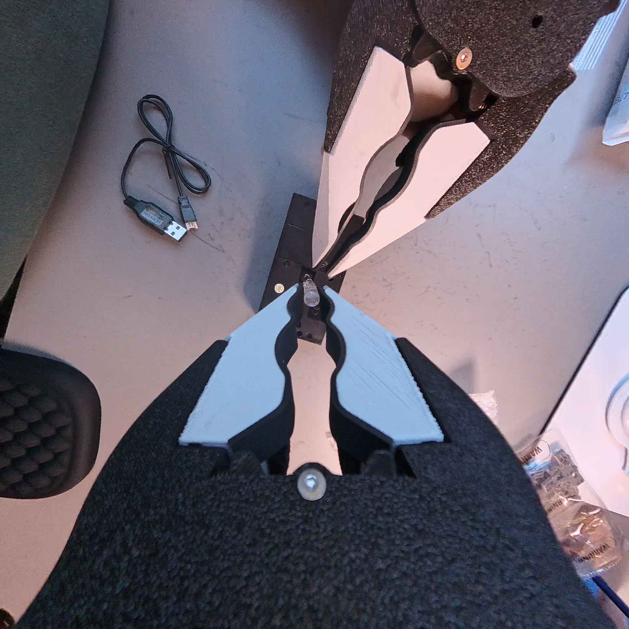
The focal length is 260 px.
Seen from the camera, point (x=103, y=191) lies at a depth of 8 in.
The distance from point (x=574, y=403) to point (x=30, y=505) is 21 in.
From where the picture was taken, point (x=574, y=403) is about 10 in away.
